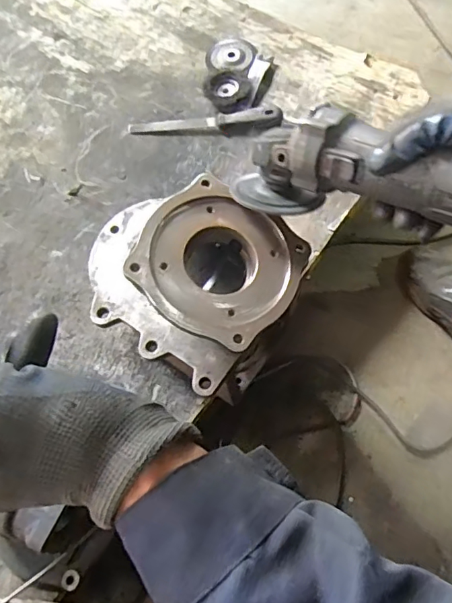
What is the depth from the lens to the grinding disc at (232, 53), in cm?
94.9
